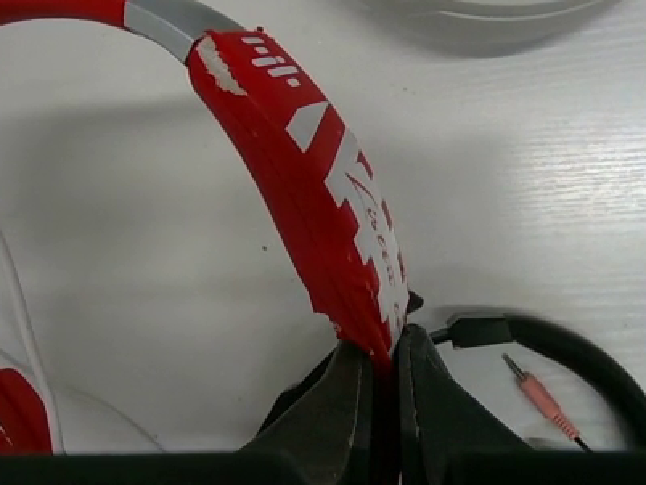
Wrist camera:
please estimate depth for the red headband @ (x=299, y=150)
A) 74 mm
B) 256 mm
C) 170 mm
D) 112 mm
D) 112 mm
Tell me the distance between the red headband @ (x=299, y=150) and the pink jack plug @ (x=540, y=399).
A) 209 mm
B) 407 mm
A) 209 mm
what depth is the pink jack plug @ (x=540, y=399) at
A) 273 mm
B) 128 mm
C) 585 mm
A) 273 mm
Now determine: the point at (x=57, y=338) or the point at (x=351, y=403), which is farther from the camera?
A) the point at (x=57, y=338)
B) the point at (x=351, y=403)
A) the point at (x=57, y=338)
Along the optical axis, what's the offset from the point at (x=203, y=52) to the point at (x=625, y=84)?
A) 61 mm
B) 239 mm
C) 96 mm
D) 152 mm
D) 152 mm
